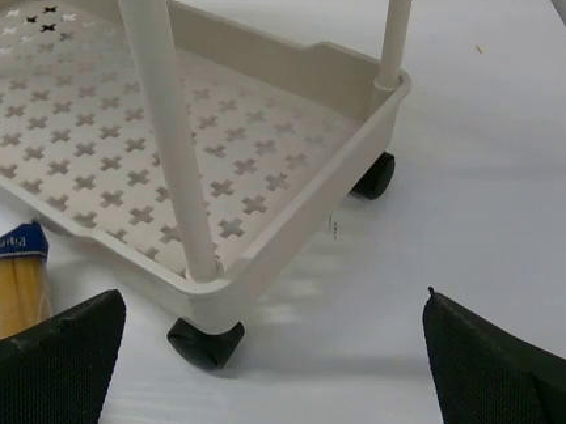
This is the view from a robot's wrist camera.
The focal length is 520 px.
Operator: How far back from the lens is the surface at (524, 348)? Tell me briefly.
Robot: Maybe 9.8 centimeters.
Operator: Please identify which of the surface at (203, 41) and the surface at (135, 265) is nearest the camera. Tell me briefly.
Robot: The surface at (135, 265), by the look of it.
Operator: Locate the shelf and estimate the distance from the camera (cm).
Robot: (294, 59), 36.2 centimeters
